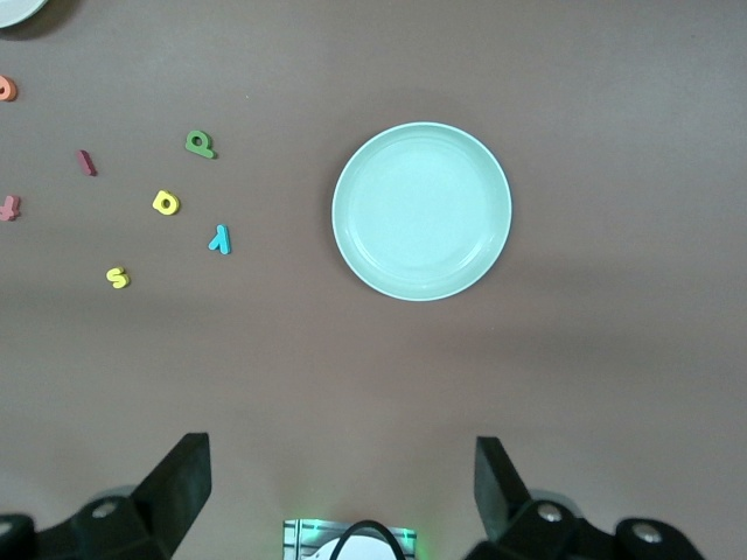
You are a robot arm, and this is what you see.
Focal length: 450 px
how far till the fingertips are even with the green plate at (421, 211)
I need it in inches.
That'd be 14.6 inches.

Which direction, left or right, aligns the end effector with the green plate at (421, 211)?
Should be right.

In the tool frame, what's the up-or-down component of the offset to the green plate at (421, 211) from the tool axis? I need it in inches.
That's 3.9 inches up, gripper frame.

